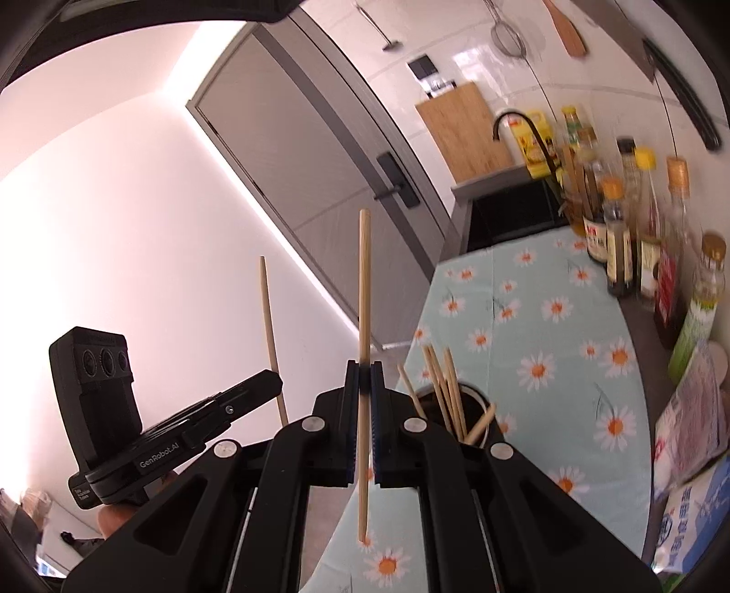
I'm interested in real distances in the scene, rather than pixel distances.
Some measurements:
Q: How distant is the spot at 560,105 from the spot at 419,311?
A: 52.2 inches.
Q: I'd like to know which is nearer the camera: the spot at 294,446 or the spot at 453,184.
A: The spot at 294,446.
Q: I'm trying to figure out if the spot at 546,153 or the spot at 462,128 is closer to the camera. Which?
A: The spot at 546,153.
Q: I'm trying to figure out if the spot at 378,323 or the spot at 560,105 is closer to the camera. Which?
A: The spot at 560,105.
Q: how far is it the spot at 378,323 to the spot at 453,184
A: 42.1 inches.
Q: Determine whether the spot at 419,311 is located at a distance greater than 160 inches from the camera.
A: No.
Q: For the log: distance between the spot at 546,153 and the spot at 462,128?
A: 13.0 inches.
